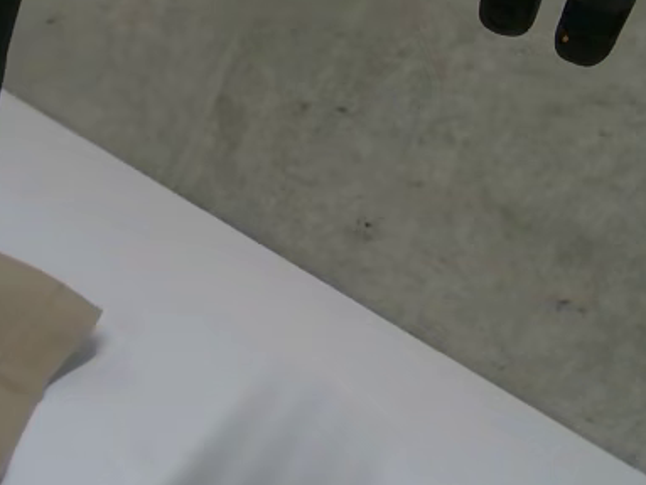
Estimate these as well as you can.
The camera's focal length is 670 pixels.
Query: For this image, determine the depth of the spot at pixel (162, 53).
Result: 696 millimetres
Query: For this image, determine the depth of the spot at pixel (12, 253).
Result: 490 millimetres
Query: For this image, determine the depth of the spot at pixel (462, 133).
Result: 629 millimetres
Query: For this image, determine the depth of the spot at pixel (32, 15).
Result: 729 millimetres
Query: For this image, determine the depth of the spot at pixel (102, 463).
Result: 363 millimetres
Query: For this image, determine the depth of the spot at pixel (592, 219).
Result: 614 millimetres
